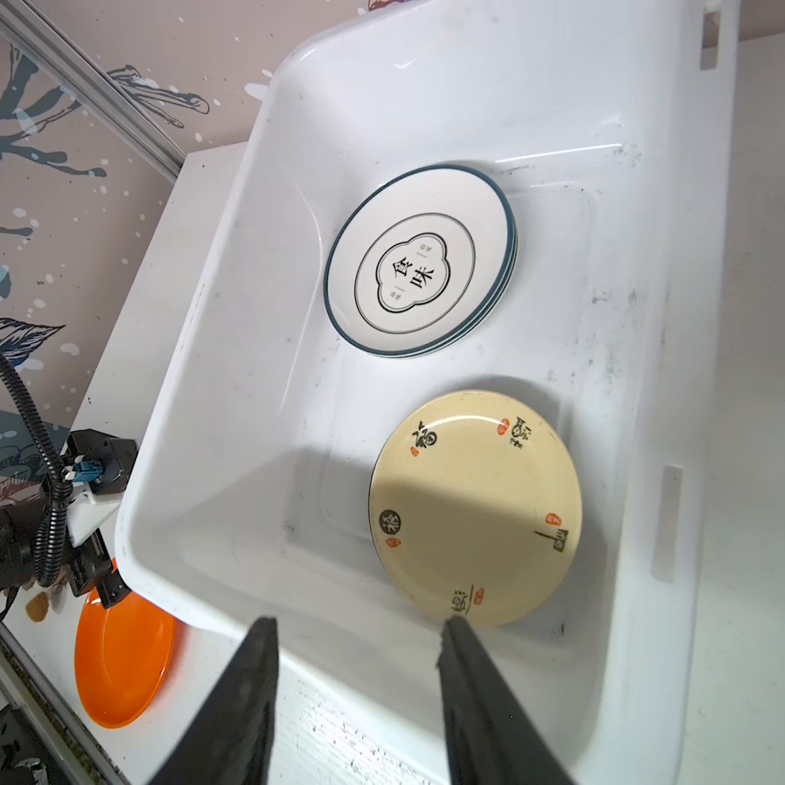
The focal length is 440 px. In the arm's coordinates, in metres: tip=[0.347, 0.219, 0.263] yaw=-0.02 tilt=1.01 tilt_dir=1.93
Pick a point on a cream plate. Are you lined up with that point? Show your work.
Cream plate: pixel (475, 500)
Going straight down, the gripper lands at: (543, 614)
Offset right in the picture ≈ -0.032 m
Offset up in the picture ≈ 0.069 m
Picture right, in the arm's axes = (cos(yaw), sin(yaw)) = (cos(-0.02), sin(-0.02)) = (1.000, -0.020)
Picture up, in the arm's axes = (-sin(yaw), cos(yaw)) = (0.020, 1.000)
Move = offset right × picture right + offset up × picture up = -0.032 × (1.000, -0.020) + 0.069 × (0.020, 1.000) = (-0.031, 0.070) m
Goal = tip + move = (0.347, 0.219) + (-0.031, 0.070) = (0.316, 0.289) m
Length of the move = √((-0.031)² + 0.070²) = 0.077 m
Lined up (within 0.02 m)? 0.077 ≥ 0.02, so no
